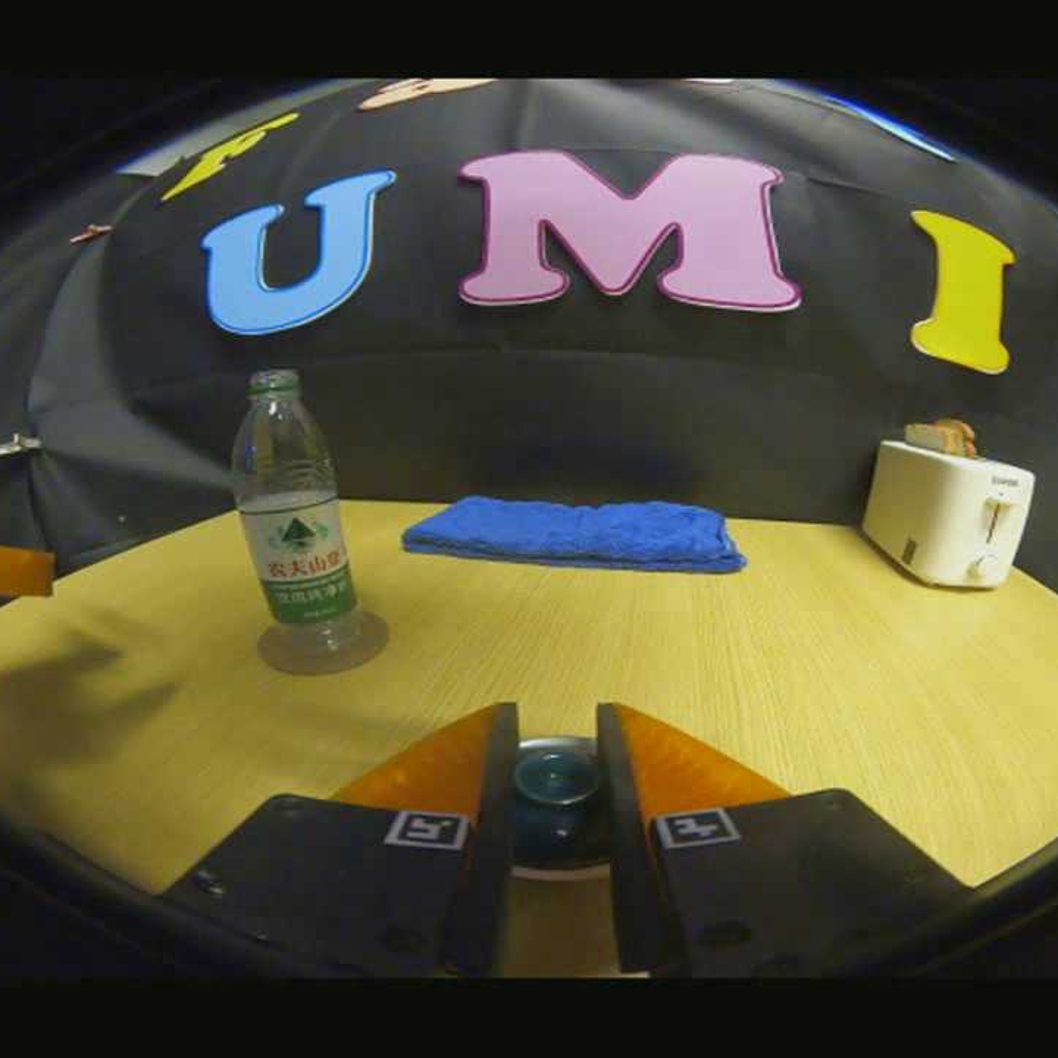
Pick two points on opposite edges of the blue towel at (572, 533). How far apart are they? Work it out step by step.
True size ≈ 37.9 cm
Edge pixels: (409, 528), (731, 539)
Size in pixels = √((731 - 409)² + (539 - 528)²) = 322 px
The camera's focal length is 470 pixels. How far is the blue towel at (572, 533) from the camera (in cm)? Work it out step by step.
Depth = focal length × true size / size in pixels = 470 × 37.9 / 322 = 55.3 cm
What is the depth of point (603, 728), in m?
0.126
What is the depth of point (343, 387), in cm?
63.5
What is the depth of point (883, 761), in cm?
18.8
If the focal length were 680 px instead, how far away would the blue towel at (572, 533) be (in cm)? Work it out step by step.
Depth = focal length × true size / size in pixels = 680 × 37.9 / 322 = 80.0 cm
